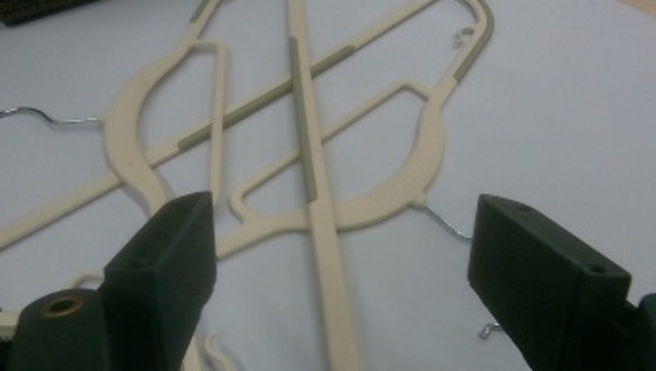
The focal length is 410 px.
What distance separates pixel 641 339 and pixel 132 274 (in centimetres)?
8.0

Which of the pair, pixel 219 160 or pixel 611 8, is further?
pixel 611 8

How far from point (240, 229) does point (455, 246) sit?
0.112m

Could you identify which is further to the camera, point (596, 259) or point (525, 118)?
point (525, 118)

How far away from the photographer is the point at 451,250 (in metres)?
0.216

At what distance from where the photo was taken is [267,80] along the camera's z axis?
28.7cm

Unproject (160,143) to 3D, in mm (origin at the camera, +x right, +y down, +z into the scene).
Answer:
(-101, -25, 245)

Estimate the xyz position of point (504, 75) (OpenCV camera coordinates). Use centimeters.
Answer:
(12.7, -8.0, 30.6)

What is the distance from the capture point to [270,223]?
0.215m

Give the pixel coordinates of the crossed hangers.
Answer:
(312, 141)

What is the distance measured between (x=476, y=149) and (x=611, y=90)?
124 mm

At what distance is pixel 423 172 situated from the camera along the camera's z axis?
245 mm

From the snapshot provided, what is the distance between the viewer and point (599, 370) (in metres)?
0.074

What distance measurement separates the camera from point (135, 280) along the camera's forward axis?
0.212ft

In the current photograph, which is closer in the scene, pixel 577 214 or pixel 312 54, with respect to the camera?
pixel 577 214

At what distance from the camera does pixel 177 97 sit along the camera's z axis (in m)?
0.270

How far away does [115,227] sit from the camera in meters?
0.208

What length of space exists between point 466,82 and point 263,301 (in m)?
0.210
